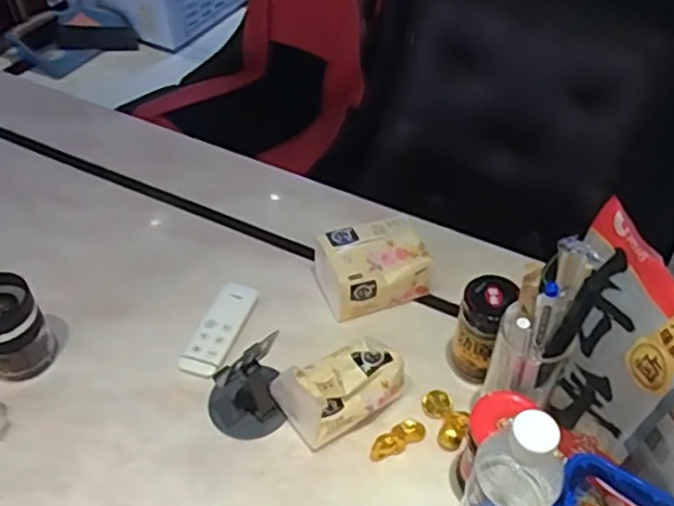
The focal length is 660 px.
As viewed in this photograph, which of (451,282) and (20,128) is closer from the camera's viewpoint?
(451,282)

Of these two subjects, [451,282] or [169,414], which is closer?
[169,414]

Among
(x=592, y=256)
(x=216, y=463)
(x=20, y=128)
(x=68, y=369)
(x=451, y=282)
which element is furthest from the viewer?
(x=20, y=128)

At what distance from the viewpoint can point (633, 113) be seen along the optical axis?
104.8 cm

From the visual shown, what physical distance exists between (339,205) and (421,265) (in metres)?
0.196

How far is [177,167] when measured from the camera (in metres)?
1.027

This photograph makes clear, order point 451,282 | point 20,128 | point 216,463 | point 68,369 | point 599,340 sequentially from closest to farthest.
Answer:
point 599,340 → point 216,463 → point 68,369 → point 451,282 → point 20,128

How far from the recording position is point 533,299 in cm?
56.4

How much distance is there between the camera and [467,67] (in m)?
1.203

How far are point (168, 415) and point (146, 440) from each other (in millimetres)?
33

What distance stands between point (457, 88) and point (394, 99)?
0.567ft

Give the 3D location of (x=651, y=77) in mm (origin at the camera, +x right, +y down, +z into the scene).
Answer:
(504, -282, 1037)

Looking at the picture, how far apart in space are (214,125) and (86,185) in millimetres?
954

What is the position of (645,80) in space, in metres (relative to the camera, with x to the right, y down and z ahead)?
(0.498, -0.279, 1.043)

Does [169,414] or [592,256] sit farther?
[169,414]

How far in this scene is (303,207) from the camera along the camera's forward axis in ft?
3.122

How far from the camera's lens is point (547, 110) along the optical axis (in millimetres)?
1150

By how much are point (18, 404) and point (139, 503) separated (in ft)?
0.607

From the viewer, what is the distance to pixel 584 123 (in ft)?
3.676

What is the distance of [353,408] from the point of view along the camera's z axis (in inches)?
27.12

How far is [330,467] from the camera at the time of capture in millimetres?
690

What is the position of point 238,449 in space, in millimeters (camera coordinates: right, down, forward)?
(-102, 204, 698)

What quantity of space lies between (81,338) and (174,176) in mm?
323
